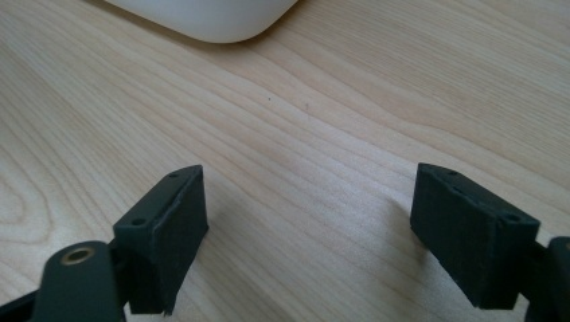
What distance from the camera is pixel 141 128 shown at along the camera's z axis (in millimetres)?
127

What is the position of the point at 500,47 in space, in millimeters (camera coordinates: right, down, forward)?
(114, -60, 153)

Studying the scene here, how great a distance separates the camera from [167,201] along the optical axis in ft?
0.222

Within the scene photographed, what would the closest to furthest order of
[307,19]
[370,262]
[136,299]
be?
[136,299] < [370,262] < [307,19]

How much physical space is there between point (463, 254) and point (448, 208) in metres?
0.011

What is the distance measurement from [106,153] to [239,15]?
81 mm

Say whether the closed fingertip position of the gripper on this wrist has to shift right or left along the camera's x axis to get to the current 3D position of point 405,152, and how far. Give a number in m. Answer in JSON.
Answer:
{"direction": "right", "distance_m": 0.041}

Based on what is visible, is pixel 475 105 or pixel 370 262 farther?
pixel 475 105

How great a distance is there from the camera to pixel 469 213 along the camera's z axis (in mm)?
66

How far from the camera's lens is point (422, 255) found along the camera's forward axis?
101 millimetres

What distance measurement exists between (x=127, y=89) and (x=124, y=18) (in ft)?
0.184

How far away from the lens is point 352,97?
136 millimetres

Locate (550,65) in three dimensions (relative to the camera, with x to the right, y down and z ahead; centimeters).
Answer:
(13.4, -4.8, 14.7)

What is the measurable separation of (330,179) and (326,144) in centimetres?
1.6

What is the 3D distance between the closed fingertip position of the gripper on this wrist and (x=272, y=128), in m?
0.029

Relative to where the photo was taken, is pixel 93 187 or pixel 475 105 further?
pixel 475 105

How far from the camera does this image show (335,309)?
0.093 meters

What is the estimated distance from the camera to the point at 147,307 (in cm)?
6.2

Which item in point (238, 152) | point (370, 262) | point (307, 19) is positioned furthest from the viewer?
point (307, 19)

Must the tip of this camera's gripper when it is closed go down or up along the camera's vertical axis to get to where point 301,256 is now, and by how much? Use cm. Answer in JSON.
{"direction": "down", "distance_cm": 2.7}

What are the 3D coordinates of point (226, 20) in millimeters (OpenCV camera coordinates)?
(-25, -60, 124)

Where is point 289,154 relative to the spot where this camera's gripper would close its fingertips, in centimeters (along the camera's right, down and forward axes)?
(-0.7, -0.9, 0.8)

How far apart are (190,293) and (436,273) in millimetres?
82

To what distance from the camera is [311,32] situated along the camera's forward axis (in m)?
0.158

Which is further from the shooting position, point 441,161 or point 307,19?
point 307,19

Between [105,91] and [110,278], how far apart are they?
0.115 metres

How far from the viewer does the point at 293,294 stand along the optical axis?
3.73 inches
